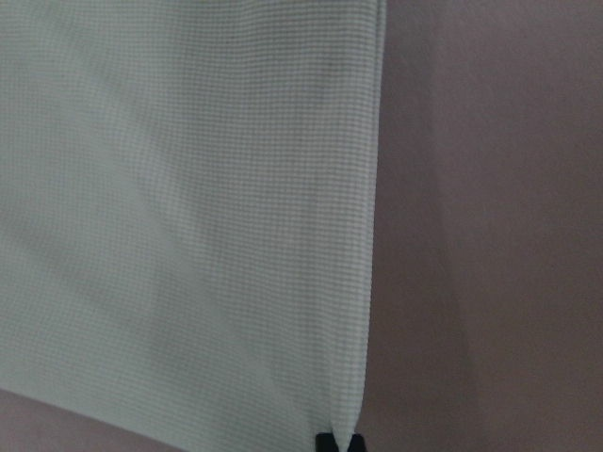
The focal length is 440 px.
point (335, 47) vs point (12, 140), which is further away Point (12, 140)
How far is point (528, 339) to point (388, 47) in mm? Approx. 122 mm
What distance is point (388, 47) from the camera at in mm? Approx. 167 mm
